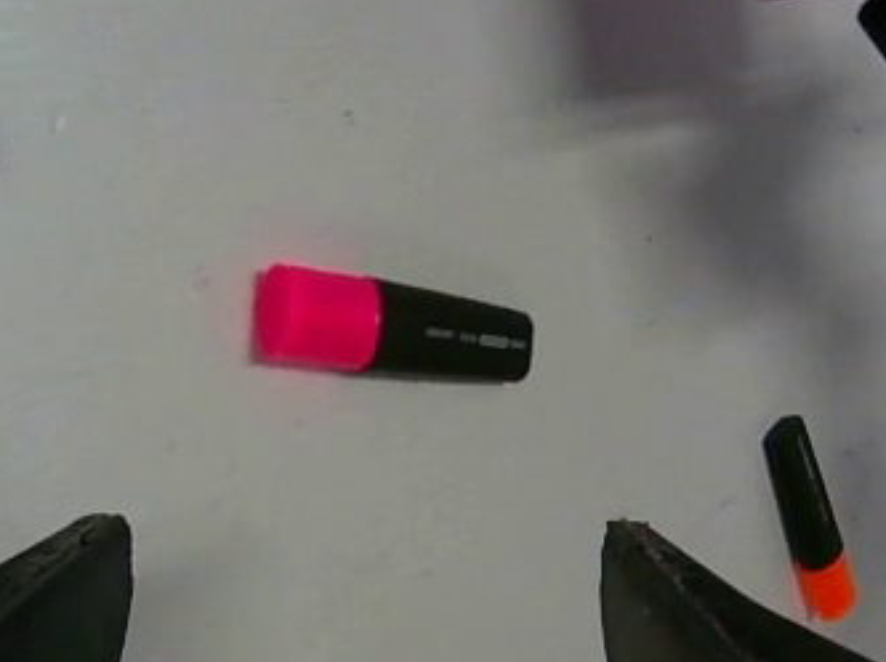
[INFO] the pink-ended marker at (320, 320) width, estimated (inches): 1.0
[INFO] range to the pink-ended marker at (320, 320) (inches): 11.2
